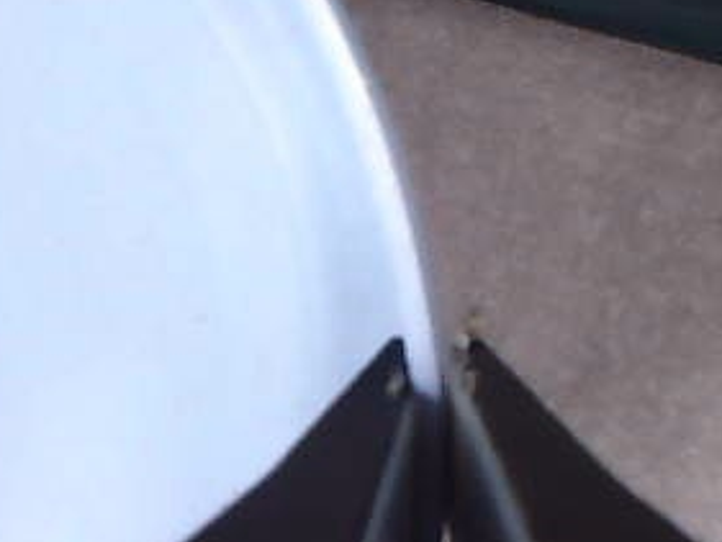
From the camera's point of view, is the spot at (720,124) more than 20 centimetres away? Reply YES or NO.
=> YES
Which is at a greater distance from the camera, the spot at (502,96) or the spot at (140,181)? Tell me briefly.
=> The spot at (502,96).
Estimate the distance between the camera and the spot at (700,512). Tell me briefly.
=> Around 30 centimetres.
Give me the depth of the spot at (322,52). Tell me briefly.
=> Roughly 12 centimetres from the viewpoint.
Not the pixel distance, the real one: how far is the spot at (502,96) from the spot at (322,52)? Tell me briefly.
=> approx 21 centimetres
Give me the range from the camera to the spot at (6,32). Tell me briefly.
=> Looks like 17 centimetres.
Is it more than 8 centimetres from the camera to the spot at (114,412)? Reply YES or NO.
=> YES
